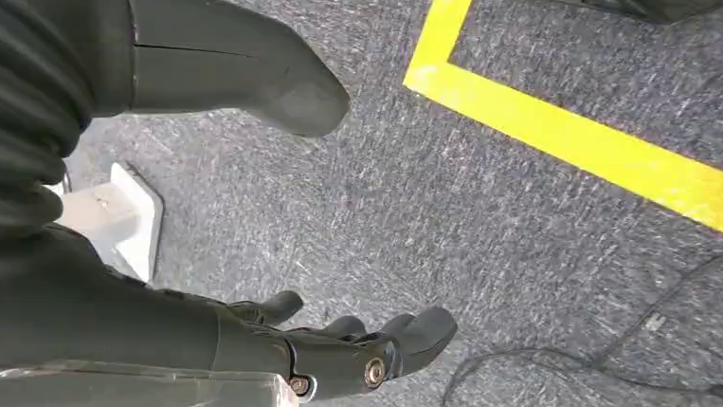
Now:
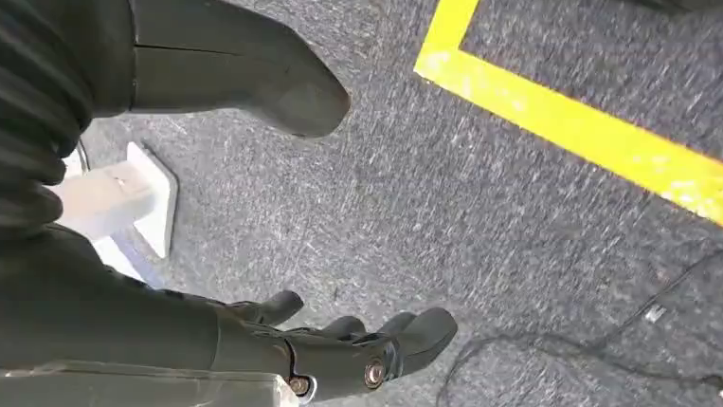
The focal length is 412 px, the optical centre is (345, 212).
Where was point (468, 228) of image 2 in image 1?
[461, 241]
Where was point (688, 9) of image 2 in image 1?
[671, 18]
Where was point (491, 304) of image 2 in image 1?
[487, 318]
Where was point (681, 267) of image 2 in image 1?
[679, 273]
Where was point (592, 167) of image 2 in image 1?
[585, 175]
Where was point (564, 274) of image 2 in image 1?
[560, 285]
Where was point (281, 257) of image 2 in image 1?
[270, 277]
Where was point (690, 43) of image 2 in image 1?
[675, 50]
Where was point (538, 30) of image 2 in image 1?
[526, 42]
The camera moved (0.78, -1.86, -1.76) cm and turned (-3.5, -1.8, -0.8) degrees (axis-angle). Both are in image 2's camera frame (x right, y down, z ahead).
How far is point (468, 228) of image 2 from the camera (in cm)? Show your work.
Same point in image 1: (461, 241)
Lens distortion: small
With the camera's turn undone = (461, 241) rotated by (3.5, 1.8, 0.8) degrees = (475, 218)
Disparity in y = 218 − 228 = -10 px
Pixels from centre = 218 − 212 = 6 px
Depth = (focal length × move down − pixels from centre × move ahead) / disparity = (412 × (-1.86) − 6 × (-1.76)) / (-10) = (-766.32 − (-10.56)) / (-10) = -755.76 / (-10) = 75.6 cm
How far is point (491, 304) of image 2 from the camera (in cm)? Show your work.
Same point in image 1: (487, 318)
Lens distortion: small
With the camera's turn undone = (487, 318) rotated by (3.5, 1.8, 0.8) degrees = (498, 295)
Disparity in y = 295 − 304 = -9 px, too small to triangulate
Depth ≈ 76.1 cm
